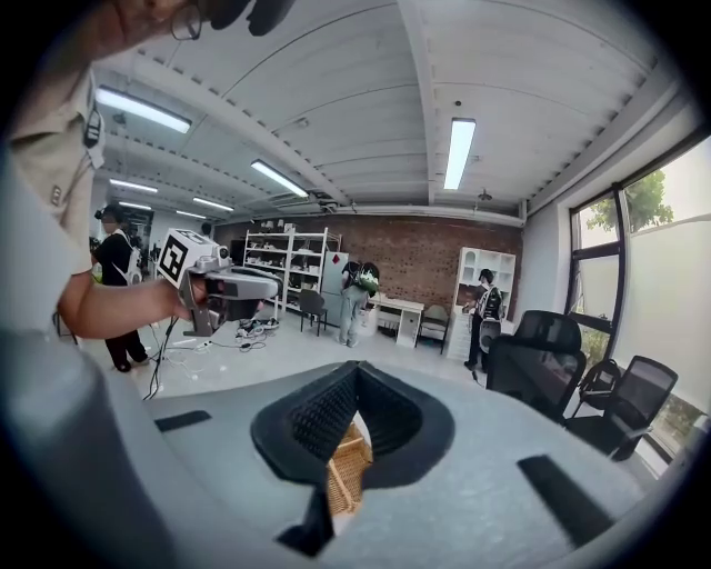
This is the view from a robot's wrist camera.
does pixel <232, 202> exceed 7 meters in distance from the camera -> No.
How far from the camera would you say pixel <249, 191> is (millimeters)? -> 3638 millimeters.
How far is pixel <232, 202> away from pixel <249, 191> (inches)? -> About 60 inches.
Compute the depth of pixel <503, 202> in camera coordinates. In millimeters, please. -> Roughly 2401 millimeters from the viewpoint.
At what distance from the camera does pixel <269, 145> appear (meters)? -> About 1.73 meters from the camera.
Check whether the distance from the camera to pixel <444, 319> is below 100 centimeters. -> No.
